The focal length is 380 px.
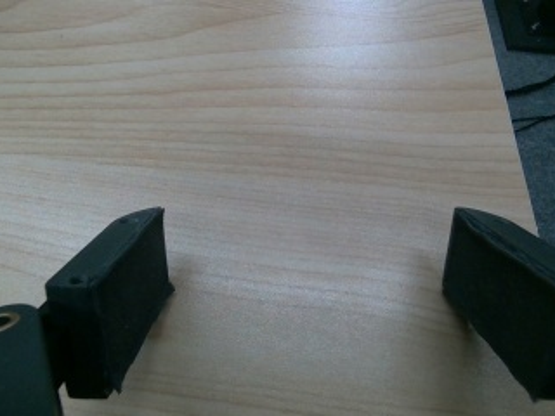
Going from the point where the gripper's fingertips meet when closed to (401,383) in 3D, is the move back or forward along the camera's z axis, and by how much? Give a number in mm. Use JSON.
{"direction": "back", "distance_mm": 19}

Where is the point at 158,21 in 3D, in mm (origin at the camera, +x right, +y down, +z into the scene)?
(-51, -80, 160)

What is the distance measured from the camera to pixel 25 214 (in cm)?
11.6

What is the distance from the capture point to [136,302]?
7.5 cm

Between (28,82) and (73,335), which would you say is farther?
(28,82)

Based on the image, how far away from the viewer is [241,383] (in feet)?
0.307

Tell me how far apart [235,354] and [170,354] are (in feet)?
0.054

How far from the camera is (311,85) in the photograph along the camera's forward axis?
14.3 cm

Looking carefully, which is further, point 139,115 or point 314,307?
point 139,115

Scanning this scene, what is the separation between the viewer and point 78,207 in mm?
117

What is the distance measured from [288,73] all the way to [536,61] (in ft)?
4.334

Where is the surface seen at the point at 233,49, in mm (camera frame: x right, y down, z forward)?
(-18, -64, 152)

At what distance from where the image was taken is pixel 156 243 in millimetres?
84

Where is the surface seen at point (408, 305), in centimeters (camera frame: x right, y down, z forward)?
(3.6, 2.7, 10.3)

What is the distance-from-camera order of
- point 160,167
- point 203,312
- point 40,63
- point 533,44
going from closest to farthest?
point 203,312
point 160,167
point 40,63
point 533,44

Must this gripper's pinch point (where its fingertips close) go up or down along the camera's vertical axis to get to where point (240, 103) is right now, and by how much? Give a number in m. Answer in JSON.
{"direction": "up", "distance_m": 0.045}

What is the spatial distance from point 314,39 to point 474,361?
12.9 centimetres

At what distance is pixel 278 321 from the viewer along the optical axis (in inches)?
3.97

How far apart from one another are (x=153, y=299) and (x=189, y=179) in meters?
0.049

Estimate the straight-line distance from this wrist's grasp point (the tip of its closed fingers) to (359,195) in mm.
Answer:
22

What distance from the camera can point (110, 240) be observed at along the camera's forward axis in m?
0.075

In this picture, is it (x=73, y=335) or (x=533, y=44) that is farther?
(x=533, y=44)

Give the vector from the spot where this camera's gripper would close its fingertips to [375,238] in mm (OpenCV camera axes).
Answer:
(21, 3, 0)

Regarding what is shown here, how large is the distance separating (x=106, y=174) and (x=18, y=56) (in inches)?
2.93

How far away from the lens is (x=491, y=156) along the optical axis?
0.127 meters

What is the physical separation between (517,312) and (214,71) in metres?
0.126

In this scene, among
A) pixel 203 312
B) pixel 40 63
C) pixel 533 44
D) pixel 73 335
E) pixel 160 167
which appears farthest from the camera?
pixel 533 44
